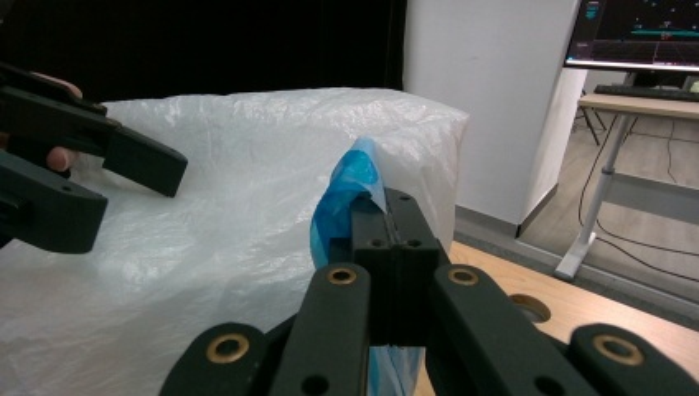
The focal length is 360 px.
Quick one: depth of the monitor seen at x=633, y=32 in meters? Just the number.
=> 1.36
For my depth test, please say which of the point at x=187, y=297 and the point at x=632, y=65 is the farther object.
=> point at x=632, y=65
What's the camera's distance to the point at x=515, y=122 in meters? Just the number.
=> 1.65
For this image, is the point at x=643, y=20 less than 0.6 meters away from the camera? (Y/N)
=> N
Between the point at x=25, y=53 and the point at x=551, y=61, how much farther out is the latter in meters? Just the number.
=> 0.59
